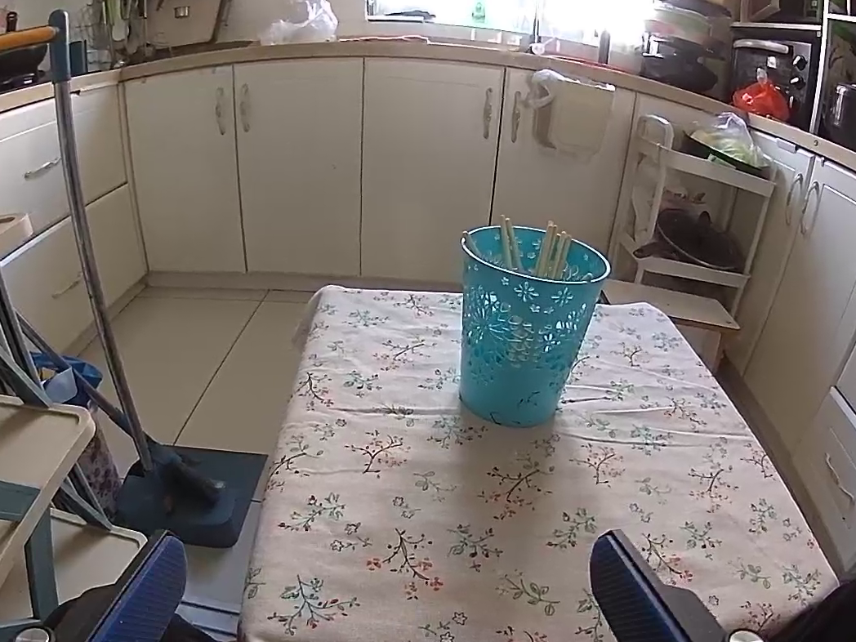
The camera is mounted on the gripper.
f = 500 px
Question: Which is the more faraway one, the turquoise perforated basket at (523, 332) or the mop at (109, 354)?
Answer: mop

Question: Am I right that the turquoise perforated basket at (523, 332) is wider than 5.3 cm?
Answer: Yes

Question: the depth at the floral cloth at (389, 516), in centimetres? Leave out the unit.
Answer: 38

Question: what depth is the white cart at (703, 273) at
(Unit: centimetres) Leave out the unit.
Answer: 111

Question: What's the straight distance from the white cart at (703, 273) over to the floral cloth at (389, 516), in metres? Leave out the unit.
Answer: 1.19

